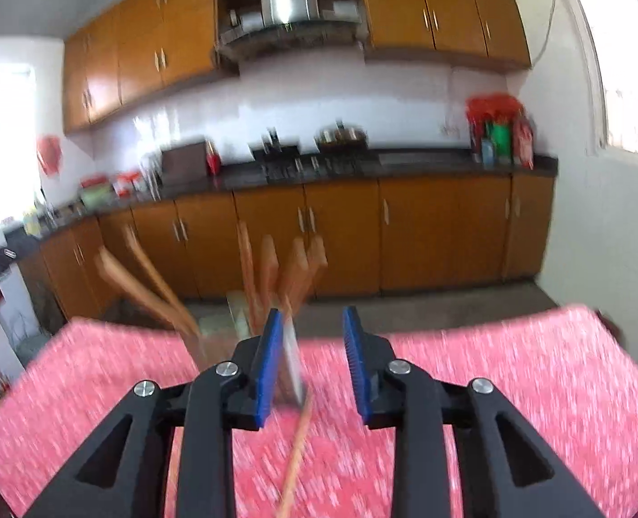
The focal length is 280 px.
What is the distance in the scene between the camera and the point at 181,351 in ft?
1.478

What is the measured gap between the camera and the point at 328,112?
1.704 metres

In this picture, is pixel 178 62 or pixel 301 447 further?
pixel 178 62

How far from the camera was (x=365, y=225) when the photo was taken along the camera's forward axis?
1.436 m

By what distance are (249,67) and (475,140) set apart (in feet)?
5.479

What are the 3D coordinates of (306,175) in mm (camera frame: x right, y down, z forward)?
(-64, -424, 1374)

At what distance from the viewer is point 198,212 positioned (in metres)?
1.453

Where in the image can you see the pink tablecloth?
(516,404)

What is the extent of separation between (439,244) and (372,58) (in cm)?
125.8

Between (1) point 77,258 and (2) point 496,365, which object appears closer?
(2) point 496,365

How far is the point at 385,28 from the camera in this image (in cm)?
113.2

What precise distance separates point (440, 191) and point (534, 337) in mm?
1090

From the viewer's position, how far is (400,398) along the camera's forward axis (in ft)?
0.238

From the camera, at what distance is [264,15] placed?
3.872ft

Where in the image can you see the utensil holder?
(235, 314)

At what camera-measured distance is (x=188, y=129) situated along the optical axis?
1792 mm

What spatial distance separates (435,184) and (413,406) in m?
1.437

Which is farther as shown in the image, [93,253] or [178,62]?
[93,253]

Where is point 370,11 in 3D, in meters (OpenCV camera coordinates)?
(0.307, -1.406, 1.086)
